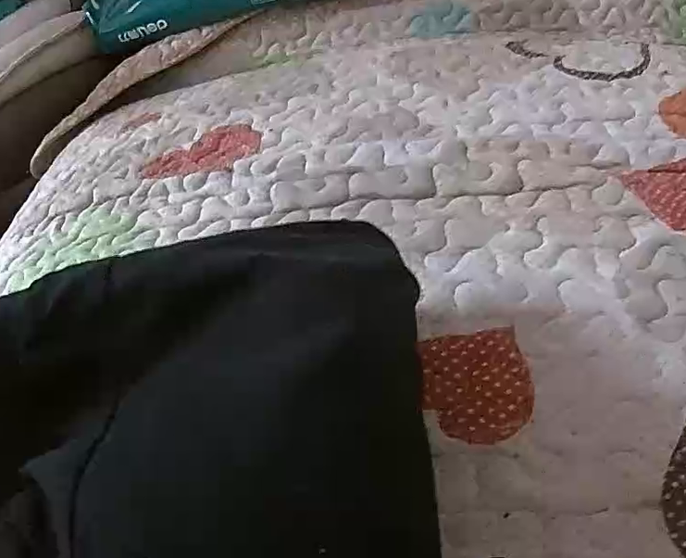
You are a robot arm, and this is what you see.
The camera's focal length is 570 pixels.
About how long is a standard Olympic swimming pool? An Olympic swimming pool is 50 metres long.
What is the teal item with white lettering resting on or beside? It is at the far edge of the quilted bedding, near the top left.
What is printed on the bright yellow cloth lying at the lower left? That cloth is black and looks plain.
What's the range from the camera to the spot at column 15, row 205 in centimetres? 128.7
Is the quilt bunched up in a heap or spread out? Spread out
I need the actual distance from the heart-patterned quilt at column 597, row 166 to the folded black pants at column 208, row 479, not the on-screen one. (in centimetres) 27.0
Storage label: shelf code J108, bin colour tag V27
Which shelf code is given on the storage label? The shelf code is J108.
